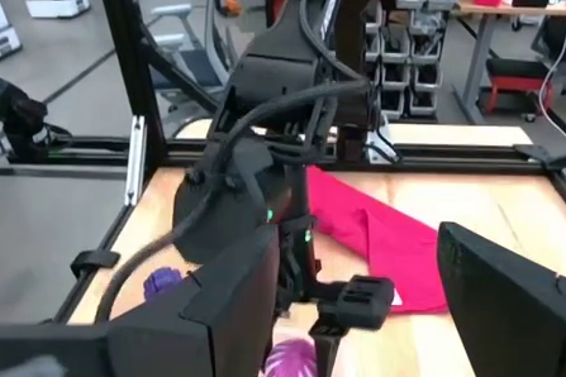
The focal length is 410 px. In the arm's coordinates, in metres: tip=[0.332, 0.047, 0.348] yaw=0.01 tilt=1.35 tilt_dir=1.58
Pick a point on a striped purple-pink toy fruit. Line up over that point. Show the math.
Striped purple-pink toy fruit: at (291, 371)
Spot straight below the gripper: below the picture
Gap right in the picture ≈ -0.035 m
Gap up in the picture ≈ 0.115 m
Picture right, in the arm's axes = (cos(yaw), sin(yaw)) = (cos(0.01), sin(0.01)) = (1.000, 0.010)
Picture up, in the arm's axes = (-sin(yaw), cos(yaw)) = (-0.010, 1.000)
Move = gap right × picture right + gap up × picture up = -0.035 × (1.000, 0.010) + 0.115 × (-0.010, 1.000) = (-0.036, 0.115) m
New position = tip + move = (0.332, 0.047) + (-0.036, 0.115) = (0.296, 0.162) m
Length of the move = √((-0.036)² + 0.115²) = 0.121 m
Already lined up (within 0.02 m)? 0.121 ≥ 0.02, so no
